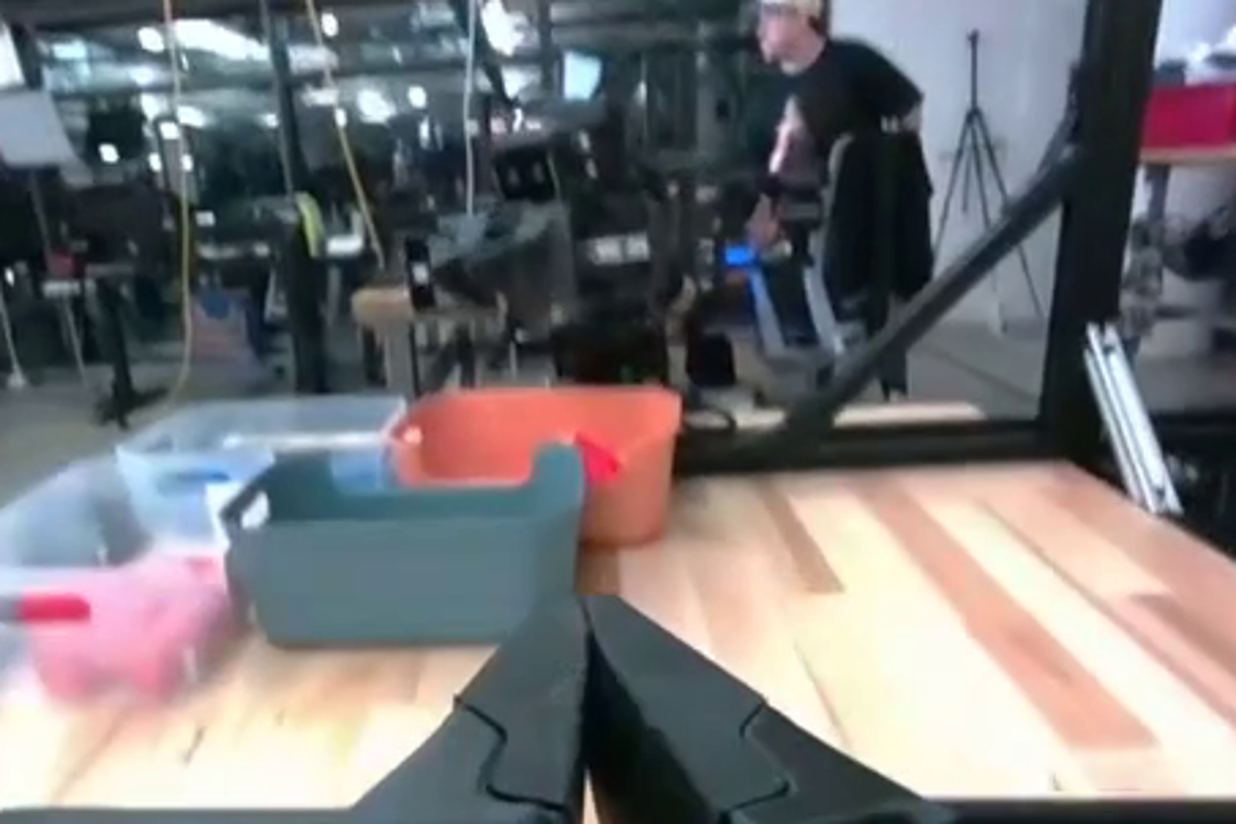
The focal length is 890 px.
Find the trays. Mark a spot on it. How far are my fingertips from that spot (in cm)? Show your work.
Where the fingertips would meet: at (576, 638), depth ≈ 11.0 cm
Trays: at (399, 541), depth ≈ 46.5 cm
Ahead = object depth - fingertip depth = 46.5 - 11.0 = 35.5 cm
Right of the fingertips ≈ -6.0 cm
Down from the fingertips ≈ 1.1 cm
Straight-line distance = √(ahead² + right² + down²) = √(35.5² + (-6.0)² + 1.1²) = 36.0 cm
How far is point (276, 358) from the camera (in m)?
4.870
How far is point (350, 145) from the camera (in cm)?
444.4
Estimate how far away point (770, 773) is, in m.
0.063
